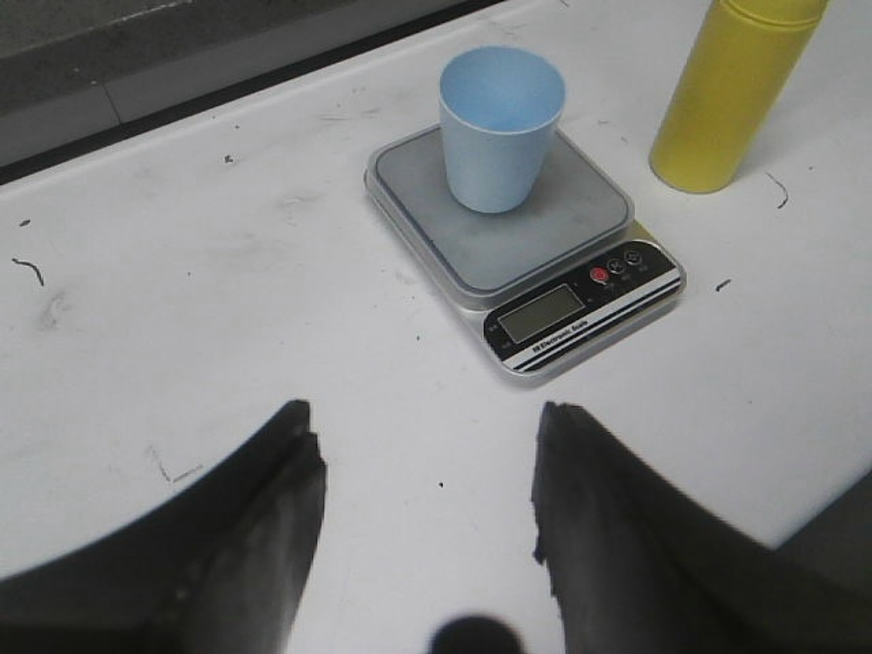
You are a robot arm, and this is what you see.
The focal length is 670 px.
- Does the cup surpass 3.3 cm in width? Reply YES or NO.
- YES
- please estimate depth for the scale
- About 43.5 cm from the camera.
- Measure the cup for me, longest side.
- Best guess, 10.0 cm.
- depth from camera for the bottle
- 40.4 cm.
